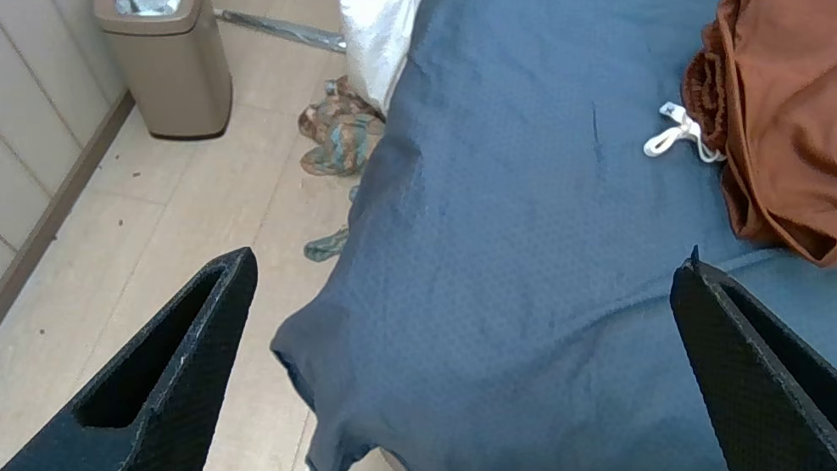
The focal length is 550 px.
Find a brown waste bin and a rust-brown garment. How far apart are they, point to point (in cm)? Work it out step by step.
Brown waste bin: pixel (166, 55), depth ≈ 93.8 cm
Rust-brown garment: pixel (817, 119), depth ≈ 44.9 cm
Gap across the image ≈ 81.0 cm
Depth gap = 93.8 − 44.9 = 48.9 cm
Total distance = √(gap across the image² + depth gap²) = √(81.0² + 48.9²) = 94.6 cm
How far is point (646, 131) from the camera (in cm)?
47.6
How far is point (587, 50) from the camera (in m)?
0.519
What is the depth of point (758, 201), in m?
0.430
